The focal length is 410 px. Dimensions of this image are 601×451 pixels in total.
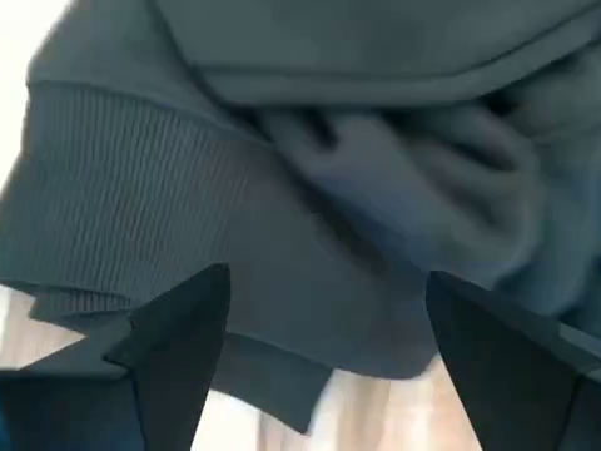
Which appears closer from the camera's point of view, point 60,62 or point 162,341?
point 162,341

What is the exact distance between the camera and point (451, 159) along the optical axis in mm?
142

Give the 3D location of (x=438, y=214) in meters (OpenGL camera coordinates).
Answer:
(0.045, 0.003, -0.135)

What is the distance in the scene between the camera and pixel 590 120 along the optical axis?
15.0 cm

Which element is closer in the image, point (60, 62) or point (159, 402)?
point (159, 402)

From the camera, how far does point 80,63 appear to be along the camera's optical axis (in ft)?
0.41

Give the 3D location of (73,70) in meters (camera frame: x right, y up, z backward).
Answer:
(-0.072, 0.049, -0.125)

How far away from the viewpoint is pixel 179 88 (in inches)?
5.15

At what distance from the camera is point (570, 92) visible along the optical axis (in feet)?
0.49

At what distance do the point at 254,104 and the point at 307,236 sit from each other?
0.05 m

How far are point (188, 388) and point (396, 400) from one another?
0.13 m

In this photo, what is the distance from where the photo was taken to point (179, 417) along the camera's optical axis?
7.4cm

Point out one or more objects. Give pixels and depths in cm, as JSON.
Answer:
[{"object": "ribbed cuff", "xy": [129, 213], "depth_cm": 12.9}]

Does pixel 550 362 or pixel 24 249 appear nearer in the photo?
pixel 550 362

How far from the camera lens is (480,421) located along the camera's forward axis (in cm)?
8.3

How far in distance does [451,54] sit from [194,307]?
0.11 metres

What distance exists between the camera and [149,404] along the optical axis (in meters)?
0.06

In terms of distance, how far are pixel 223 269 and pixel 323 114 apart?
2.66 inches
